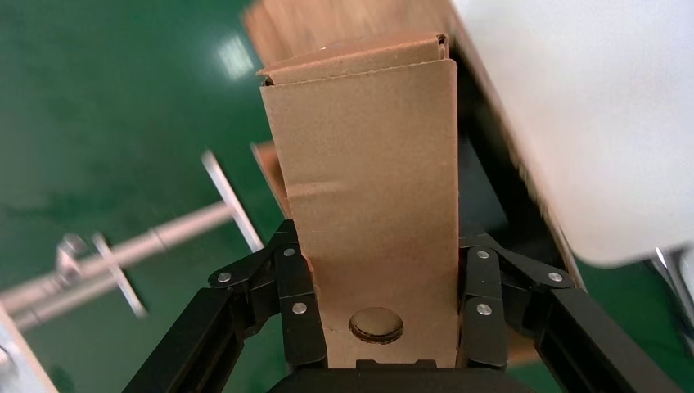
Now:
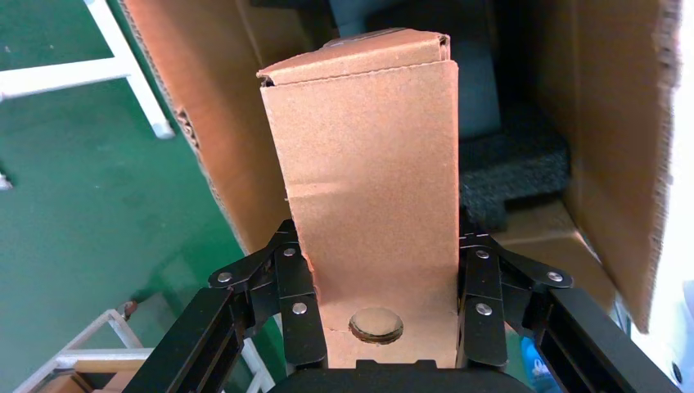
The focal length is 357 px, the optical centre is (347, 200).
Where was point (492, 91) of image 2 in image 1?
[487, 199]
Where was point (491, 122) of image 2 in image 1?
[492, 220]
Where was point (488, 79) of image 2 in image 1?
[482, 193]
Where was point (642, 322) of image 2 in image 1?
hidden
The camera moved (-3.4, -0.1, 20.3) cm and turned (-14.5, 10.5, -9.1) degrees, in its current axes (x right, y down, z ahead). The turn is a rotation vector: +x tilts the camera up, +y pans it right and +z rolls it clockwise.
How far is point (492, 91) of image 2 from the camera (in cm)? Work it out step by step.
Same point in image 1: (487, 199)
Lens distortion: small
Without the rotation = (487, 199) rotated by (14.5, -10.5, 9.1) degrees = (424, 126)
Parallax in x = 424 - 492 = -68 px
Pixels from centre = 424 - 347 = 77 px
Depth = (focal length * move right - pixels from centre * move ahead) / parallax = (357 * (-3.4) - 77 * 20.3) / (-68) = (-1213.8 - 1563.1) / (-68) = -2776.9 / (-68) = 40.8 cm
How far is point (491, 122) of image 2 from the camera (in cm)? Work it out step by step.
Same point in image 1: (492, 220)
Lens distortion: small
Without the rotation = (492, 220) rotated by (14.5, -10.5, 9.1) degrees = (424, 147)
Parallax in x = 424 - 491 = -67 px
Pixels from centre = 424 - 347 = 77 px
Depth = (focal length * move right - pixels from centre * move ahead) / parallax = (357 * (-3.4) - 77 * 20.3) / (-67) = (-1213.8 - 1563.1) / (-67) = -2776.9 / (-67) = 41.4 cm
